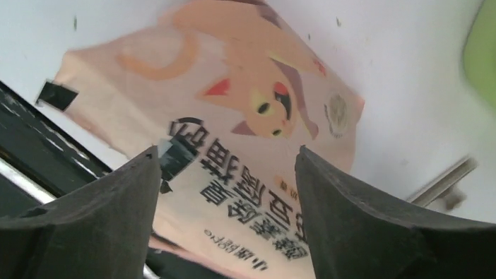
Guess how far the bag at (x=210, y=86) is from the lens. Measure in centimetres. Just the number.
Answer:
22.5
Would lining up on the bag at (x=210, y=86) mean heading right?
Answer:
No
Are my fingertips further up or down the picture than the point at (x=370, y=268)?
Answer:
Up
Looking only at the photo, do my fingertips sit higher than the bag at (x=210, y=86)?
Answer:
No
